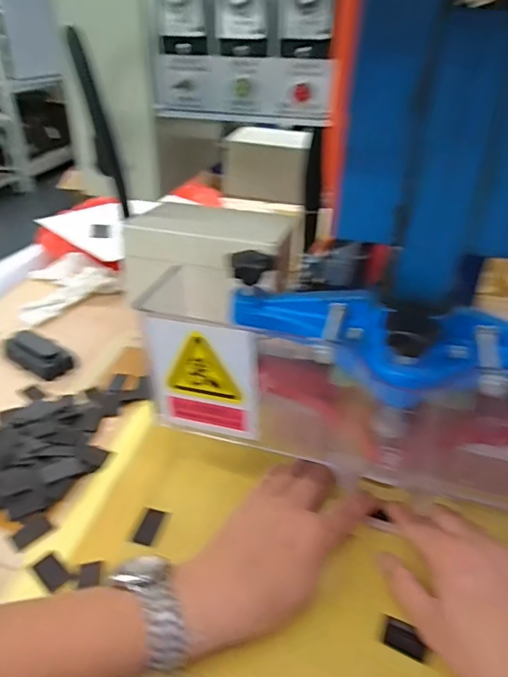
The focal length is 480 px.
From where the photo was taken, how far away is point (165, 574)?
0.325 metres

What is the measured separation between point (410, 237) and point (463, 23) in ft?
0.362

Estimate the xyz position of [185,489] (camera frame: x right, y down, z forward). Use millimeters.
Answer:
(-65, 143, 455)

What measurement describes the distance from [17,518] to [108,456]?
97mm

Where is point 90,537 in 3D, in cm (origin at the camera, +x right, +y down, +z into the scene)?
(-13.9, 16.9, 40.8)

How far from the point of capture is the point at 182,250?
1.614 feet

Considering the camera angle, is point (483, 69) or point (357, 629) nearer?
point (483, 69)

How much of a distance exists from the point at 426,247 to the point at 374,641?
274mm

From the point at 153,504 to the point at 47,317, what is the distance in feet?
1.277

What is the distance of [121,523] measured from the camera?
1.375 ft

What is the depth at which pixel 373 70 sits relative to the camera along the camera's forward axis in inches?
10.05

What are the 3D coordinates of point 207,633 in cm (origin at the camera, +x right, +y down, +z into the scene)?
(-3.0, 18.8, 30.5)

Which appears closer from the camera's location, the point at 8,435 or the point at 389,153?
the point at 389,153

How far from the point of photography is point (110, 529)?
414 mm

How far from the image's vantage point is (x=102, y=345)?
0.679m

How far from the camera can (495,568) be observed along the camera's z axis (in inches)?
12.98

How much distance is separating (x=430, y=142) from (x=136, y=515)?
0.371 m

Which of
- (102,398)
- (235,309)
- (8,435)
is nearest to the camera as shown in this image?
(235,309)

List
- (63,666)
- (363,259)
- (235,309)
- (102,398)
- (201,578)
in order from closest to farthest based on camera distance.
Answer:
1. (63,666)
2. (201,578)
3. (235,309)
4. (363,259)
5. (102,398)

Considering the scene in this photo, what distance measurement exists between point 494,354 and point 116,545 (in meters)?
0.330

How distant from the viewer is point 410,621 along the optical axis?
1.108 feet

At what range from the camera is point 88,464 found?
1.570ft

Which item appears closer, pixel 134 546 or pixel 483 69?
pixel 483 69
